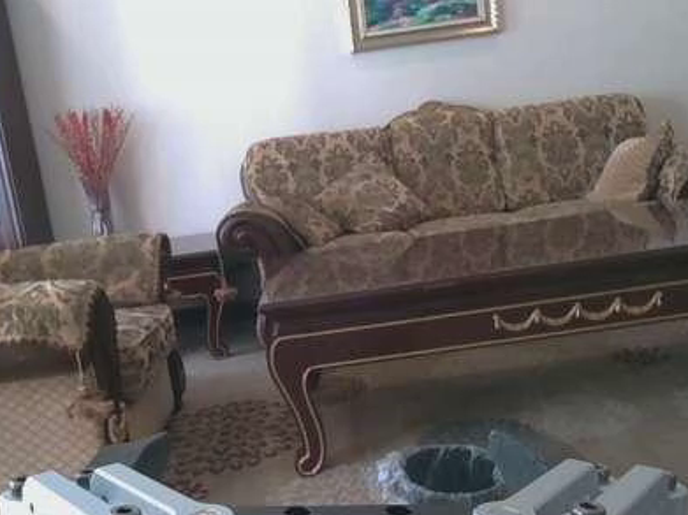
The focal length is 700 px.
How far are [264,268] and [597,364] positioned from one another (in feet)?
4.36

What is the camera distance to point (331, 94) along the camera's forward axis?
150.64 inches

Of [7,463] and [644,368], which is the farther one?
[644,368]

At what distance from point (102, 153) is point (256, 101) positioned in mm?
873

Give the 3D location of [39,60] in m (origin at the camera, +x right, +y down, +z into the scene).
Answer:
(-1.649, -1.068, 3.687)

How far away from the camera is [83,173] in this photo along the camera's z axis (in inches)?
142.19

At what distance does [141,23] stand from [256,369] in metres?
2.04

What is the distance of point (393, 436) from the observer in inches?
82.99

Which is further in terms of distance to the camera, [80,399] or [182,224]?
[182,224]

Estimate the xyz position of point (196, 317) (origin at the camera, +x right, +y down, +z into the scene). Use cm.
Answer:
(-81.8, 33.2, 378.5)

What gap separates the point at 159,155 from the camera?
12.506 ft

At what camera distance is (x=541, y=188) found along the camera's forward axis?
3.60 m

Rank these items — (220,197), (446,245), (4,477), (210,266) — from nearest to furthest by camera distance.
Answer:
(4,477) → (446,245) → (210,266) → (220,197)

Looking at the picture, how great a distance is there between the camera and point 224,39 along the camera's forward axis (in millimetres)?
3740

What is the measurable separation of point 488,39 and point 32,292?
3.03 meters

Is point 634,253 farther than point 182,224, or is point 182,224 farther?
point 182,224

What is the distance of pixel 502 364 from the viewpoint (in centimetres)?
264.9

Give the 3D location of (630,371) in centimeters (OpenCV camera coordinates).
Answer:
(97.3, 39.2, 241.0)

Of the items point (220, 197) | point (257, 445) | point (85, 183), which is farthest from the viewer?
point (220, 197)

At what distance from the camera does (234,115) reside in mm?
3808

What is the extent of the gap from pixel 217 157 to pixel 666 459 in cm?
276.7

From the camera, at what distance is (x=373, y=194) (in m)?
3.39

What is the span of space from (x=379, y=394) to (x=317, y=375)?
27.1 centimetres
